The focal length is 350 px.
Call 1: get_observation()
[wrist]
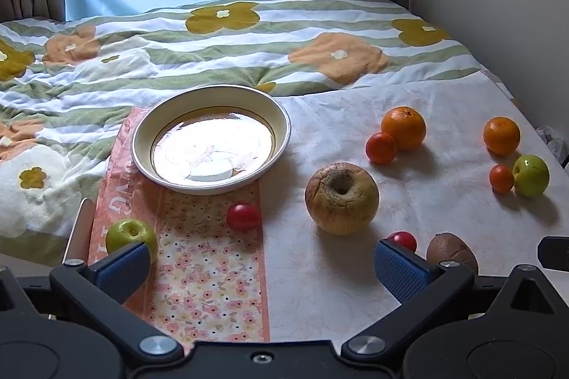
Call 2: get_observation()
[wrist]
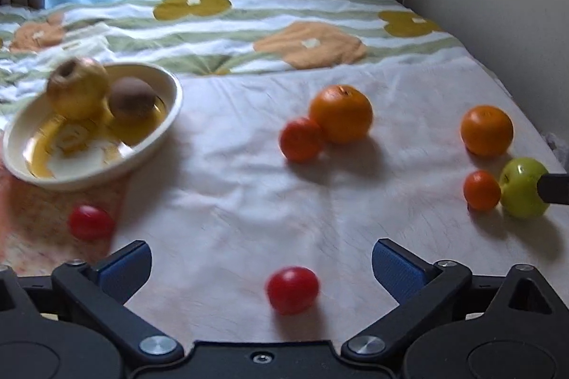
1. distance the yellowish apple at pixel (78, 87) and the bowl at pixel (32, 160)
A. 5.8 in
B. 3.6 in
B
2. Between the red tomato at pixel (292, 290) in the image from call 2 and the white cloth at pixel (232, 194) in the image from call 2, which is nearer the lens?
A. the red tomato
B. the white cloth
A
